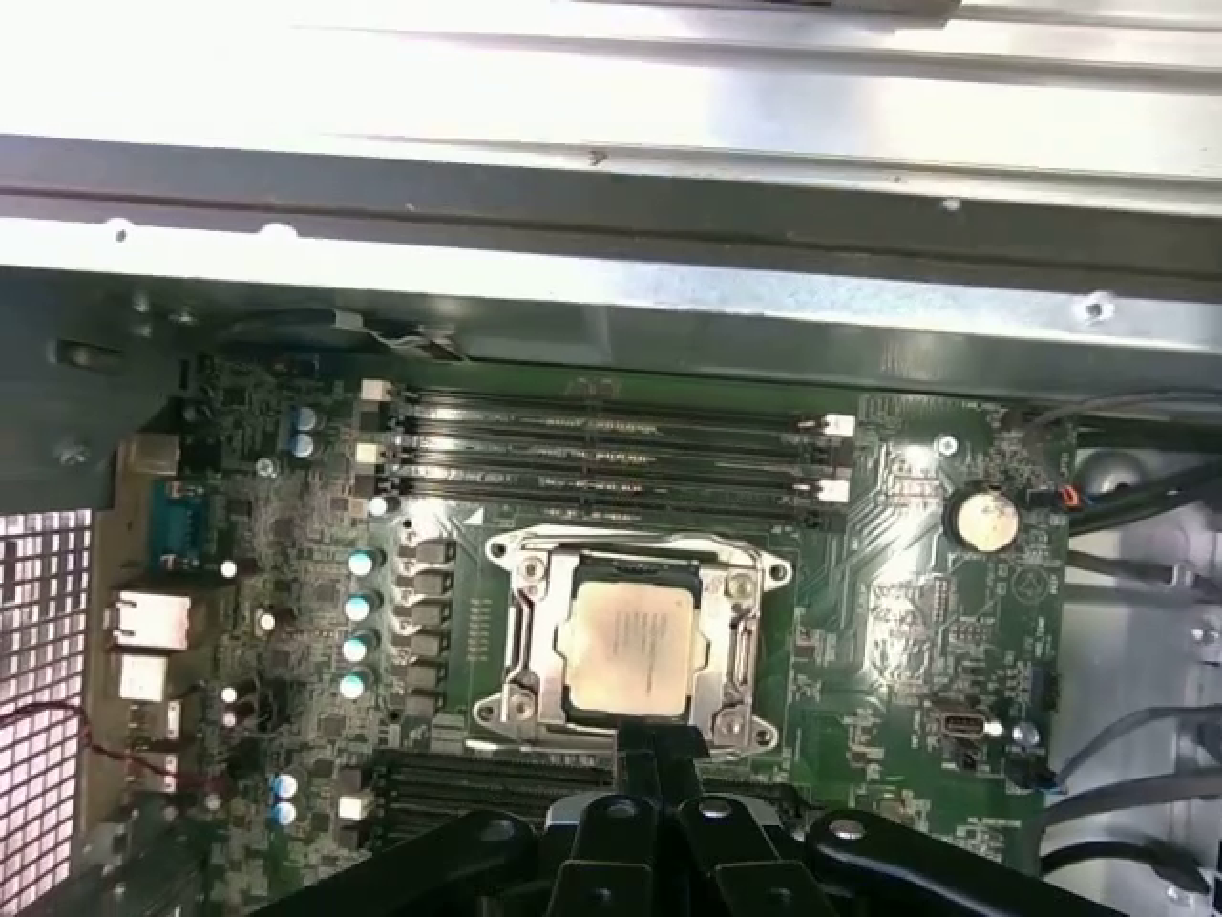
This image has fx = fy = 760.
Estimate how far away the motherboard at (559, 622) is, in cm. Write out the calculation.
True size ≈ 29.1 cm
Edge pixels: (220, 636), (1061, 602)
Size in pixels = √((1061 − 220)² + (636 − 602)²) = 842 px
Depth = focal length × true size ÷ size in pixels = 760 × 29.1 ÷ 842 = 26.3 cm
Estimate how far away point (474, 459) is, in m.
0.259
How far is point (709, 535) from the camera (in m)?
0.256
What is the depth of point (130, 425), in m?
0.209
